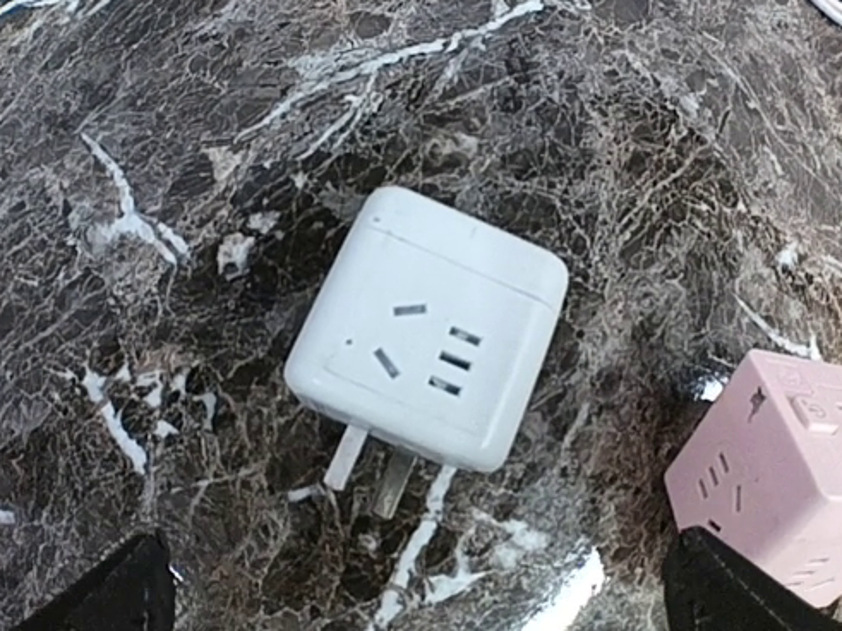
Suppose a light puff of air blows the cube at pixel x=798, y=467 slightly toward the camera's right. Do the cube at pixel x=798, y=467 and the white square socket block at pixel x=421, y=347 end up further apart or closer together? Return JSON.
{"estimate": "further apart"}

If the image were spun half a turn in its own plane, would the cube at pixel x=798, y=467 lie to the right or left of the white square socket block at pixel x=421, y=347? Return JSON.
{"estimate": "left"}

Pulling a blind down over this picture from the top, which disappears first: the cube at pixel x=798, y=467 or the white square socket block at pixel x=421, y=347? Return JSON.
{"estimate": "the white square socket block"}

